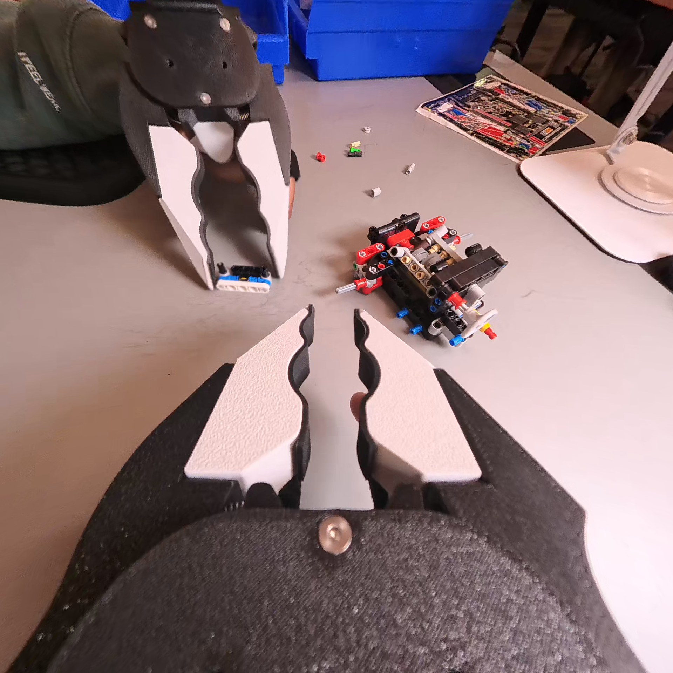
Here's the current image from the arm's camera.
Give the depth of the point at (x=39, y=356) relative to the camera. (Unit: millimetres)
Roughly 182 mm from the viewpoint.
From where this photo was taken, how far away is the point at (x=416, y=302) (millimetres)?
Approximately 205 mm.
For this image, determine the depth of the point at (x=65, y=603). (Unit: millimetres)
About 45 mm.
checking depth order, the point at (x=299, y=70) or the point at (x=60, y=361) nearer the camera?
Should be the point at (x=60, y=361).
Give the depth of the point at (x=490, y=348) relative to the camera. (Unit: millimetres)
206 mm from the camera.
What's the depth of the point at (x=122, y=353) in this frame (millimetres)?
The camera is 187 mm from the point at (x=122, y=353).
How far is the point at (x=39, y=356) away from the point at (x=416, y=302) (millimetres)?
Roughly 253 mm in a straight line.
